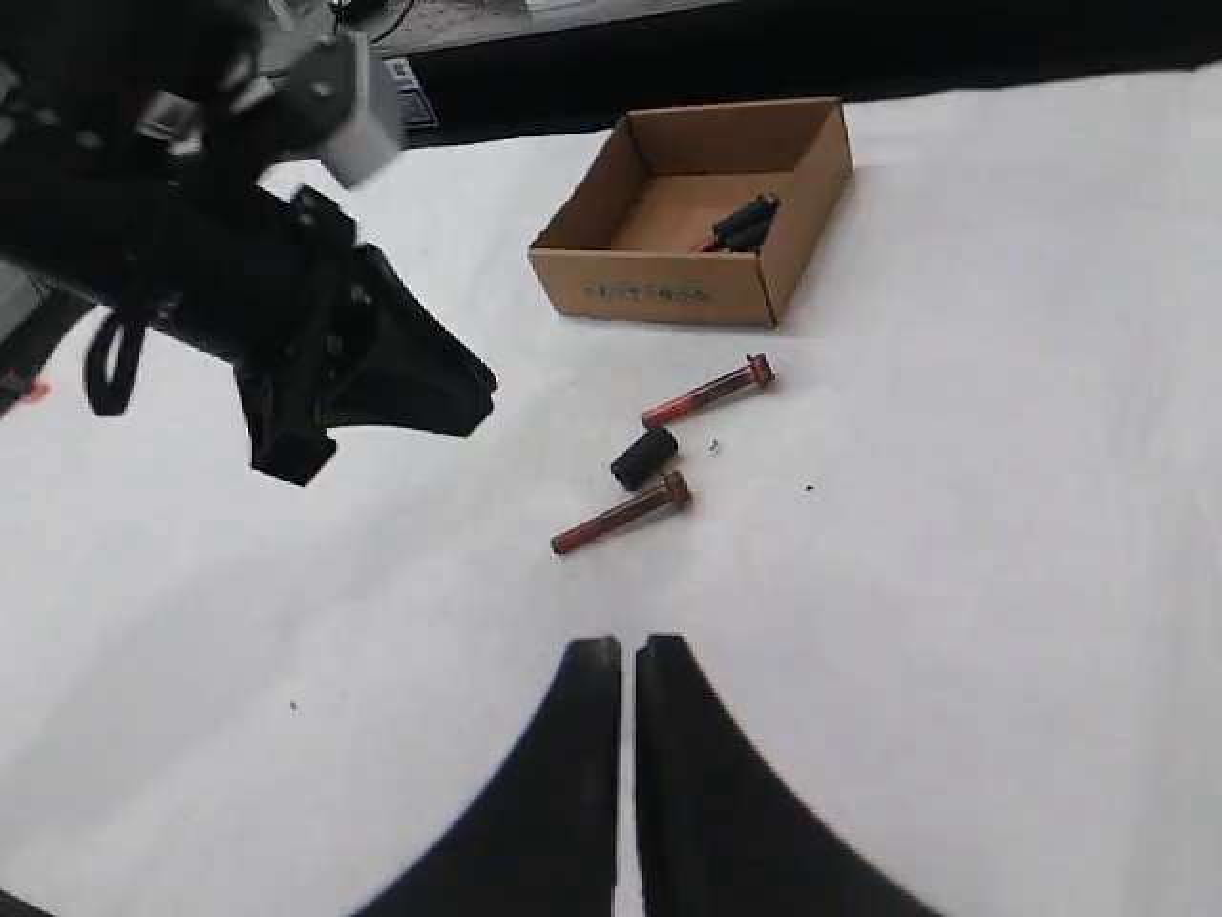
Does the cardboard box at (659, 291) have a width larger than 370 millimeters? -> no
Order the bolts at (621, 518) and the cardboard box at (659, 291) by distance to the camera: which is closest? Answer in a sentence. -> Measured from the camera, the closer of the bolts at (621, 518) and the cardboard box at (659, 291) is the bolts.
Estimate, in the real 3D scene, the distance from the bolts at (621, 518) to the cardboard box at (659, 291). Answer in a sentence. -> Going straight from the bolts at (621, 518) to the cardboard box at (659, 291) covers 14.7 centimeters.
